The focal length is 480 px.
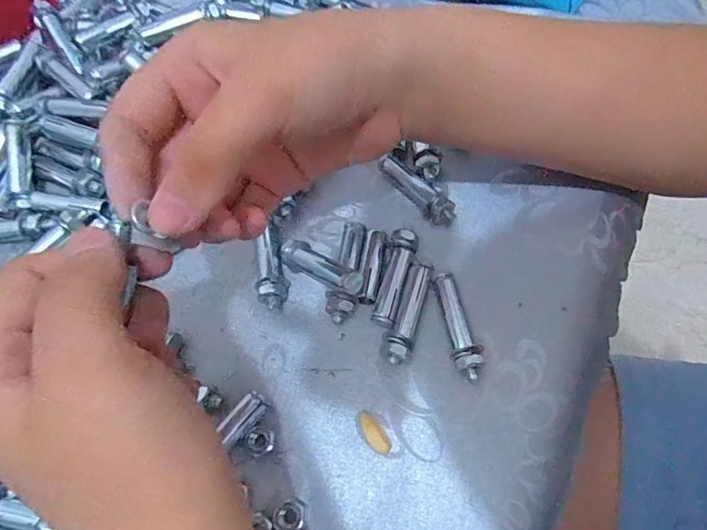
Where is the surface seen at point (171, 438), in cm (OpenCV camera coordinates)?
(-4.4, 4.3, 12.2)

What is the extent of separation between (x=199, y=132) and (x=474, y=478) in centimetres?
17.2

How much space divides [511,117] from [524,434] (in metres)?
0.14

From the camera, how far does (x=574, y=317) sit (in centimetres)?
22.4

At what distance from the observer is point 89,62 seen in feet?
1.13

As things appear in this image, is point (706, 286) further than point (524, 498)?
Yes

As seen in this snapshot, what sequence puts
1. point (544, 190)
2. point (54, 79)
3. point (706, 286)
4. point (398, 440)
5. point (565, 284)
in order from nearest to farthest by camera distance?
point (398, 440) < point (565, 284) < point (544, 190) < point (54, 79) < point (706, 286)

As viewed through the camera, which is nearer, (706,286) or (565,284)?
(565,284)

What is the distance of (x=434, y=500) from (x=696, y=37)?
252 mm

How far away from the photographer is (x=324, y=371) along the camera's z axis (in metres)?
0.23

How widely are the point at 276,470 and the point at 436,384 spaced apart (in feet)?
0.27

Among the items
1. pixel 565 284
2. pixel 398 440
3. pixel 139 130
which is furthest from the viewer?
pixel 565 284

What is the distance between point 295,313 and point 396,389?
6.6 cm

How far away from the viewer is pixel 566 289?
0.23 metres

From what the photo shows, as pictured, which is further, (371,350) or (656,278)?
(656,278)

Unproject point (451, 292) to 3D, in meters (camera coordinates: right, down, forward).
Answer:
(0.049, 0.015, 0.232)

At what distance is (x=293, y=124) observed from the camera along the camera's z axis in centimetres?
16.7

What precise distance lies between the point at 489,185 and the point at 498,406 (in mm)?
123

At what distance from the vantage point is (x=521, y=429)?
8.03 inches

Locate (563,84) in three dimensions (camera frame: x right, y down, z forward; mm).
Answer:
(92, -78, 205)

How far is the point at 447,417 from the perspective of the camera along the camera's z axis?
0.21m

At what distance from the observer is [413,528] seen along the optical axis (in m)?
0.20

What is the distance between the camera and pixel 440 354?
0.732 feet
